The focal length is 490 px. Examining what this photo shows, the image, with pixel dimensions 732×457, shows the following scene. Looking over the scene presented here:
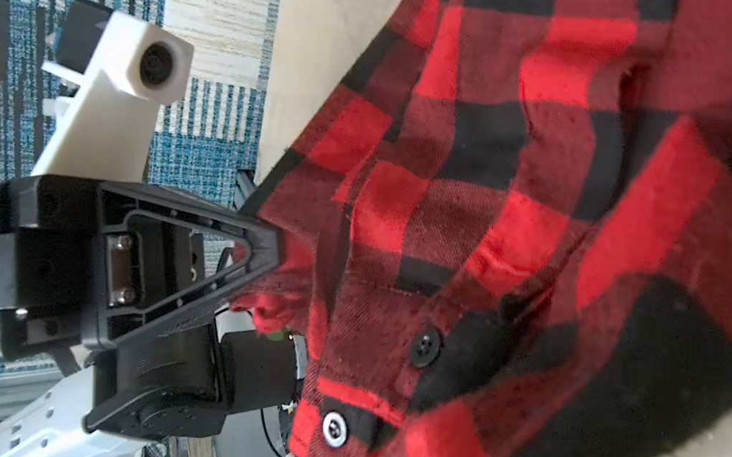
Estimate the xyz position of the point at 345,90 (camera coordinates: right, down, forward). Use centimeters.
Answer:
(-0.8, -6.6, 24.9)

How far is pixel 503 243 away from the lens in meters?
0.165

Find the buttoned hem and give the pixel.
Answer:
(618, 234)

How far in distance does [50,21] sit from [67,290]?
1.472 ft

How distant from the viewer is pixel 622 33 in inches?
5.46

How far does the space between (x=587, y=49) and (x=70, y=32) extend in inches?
9.00

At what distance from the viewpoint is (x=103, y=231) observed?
0.735 ft

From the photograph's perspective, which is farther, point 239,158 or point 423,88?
point 239,158

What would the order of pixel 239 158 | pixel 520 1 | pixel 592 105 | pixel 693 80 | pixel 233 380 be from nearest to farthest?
pixel 693 80
pixel 592 105
pixel 520 1
pixel 233 380
pixel 239 158

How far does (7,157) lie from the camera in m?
0.593

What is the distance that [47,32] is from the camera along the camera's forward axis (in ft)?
1.822

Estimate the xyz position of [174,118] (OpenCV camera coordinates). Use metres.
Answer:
(-0.227, -0.128, 0.638)

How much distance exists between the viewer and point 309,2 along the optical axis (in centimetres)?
46.4

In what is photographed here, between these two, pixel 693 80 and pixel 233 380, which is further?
pixel 233 380

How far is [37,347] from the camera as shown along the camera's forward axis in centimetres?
21.9

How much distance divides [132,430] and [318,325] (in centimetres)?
23.7

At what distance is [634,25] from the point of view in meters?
0.135

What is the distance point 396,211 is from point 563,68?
8.3 centimetres
